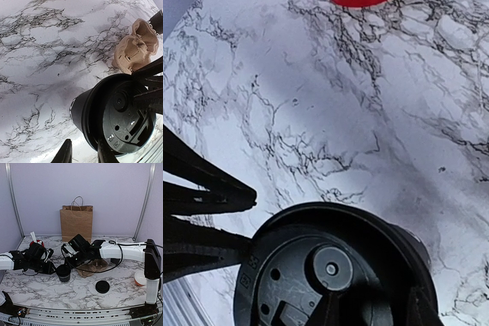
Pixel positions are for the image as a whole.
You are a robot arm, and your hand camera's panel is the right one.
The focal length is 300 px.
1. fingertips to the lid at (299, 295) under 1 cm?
no
